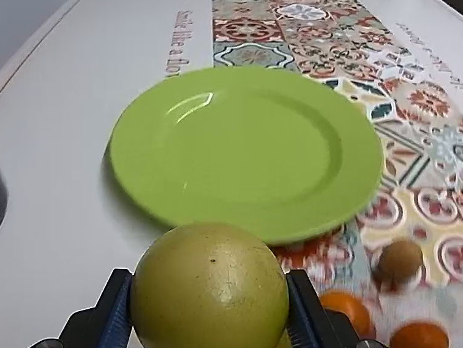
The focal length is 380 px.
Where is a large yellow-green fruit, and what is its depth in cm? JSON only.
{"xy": [210, 290], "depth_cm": 9.0}
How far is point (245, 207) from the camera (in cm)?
26.1
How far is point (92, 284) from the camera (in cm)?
22.6
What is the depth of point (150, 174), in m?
0.276
